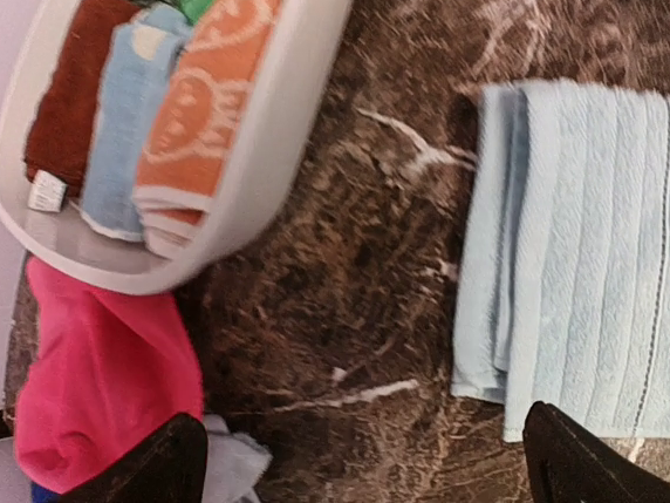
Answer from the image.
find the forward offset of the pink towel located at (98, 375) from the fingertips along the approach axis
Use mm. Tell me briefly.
Approximately 64 mm.

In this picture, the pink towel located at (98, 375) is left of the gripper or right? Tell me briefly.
My answer: left.

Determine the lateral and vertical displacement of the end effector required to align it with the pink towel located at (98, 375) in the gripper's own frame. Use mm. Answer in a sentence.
It's 142 mm left and 60 mm down in the gripper's frame.

